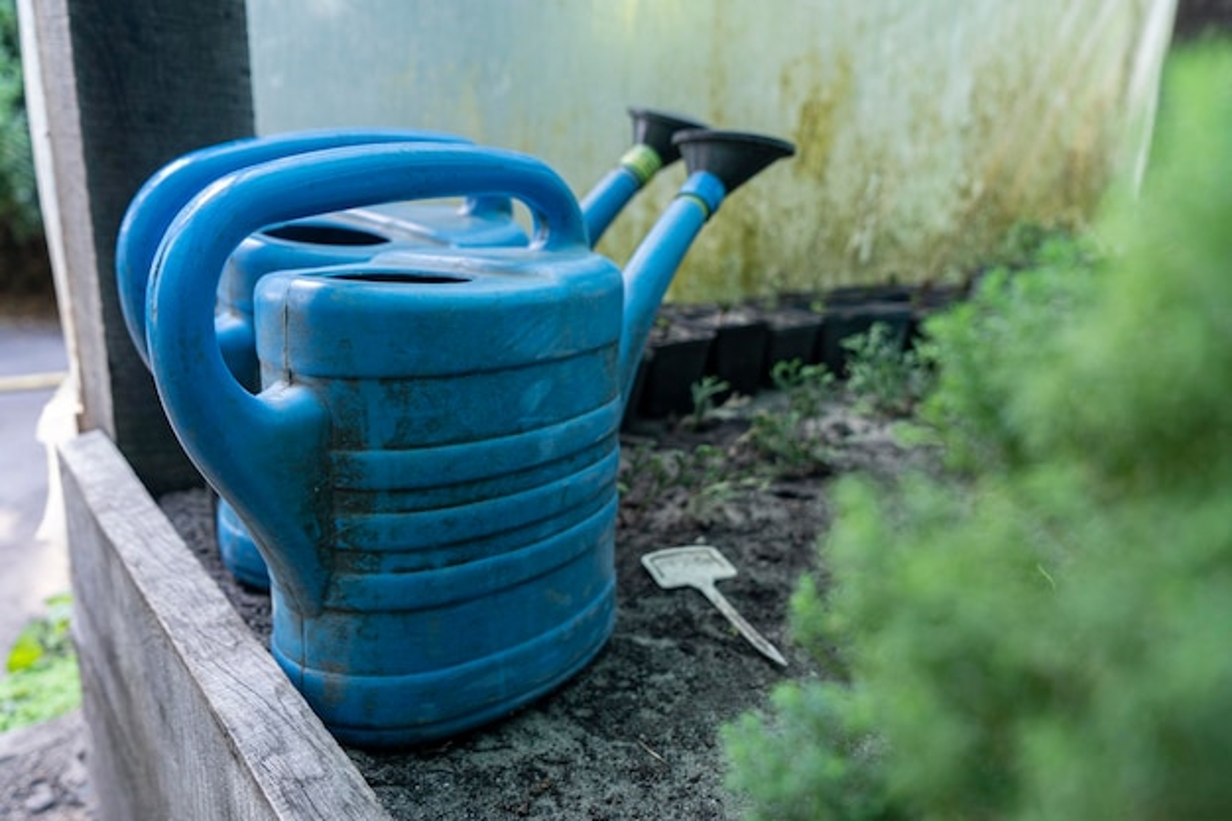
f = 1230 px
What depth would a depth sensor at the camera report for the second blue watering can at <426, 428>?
0.719m
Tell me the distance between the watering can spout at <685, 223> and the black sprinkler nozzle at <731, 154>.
0.071m
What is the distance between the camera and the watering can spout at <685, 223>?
0.949m
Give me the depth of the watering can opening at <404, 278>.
0.788m
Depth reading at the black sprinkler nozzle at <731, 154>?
0.969m
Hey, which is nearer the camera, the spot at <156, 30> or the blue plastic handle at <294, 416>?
The blue plastic handle at <294, 416>
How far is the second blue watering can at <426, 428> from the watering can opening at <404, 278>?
0.120m
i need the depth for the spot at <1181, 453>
0.416m
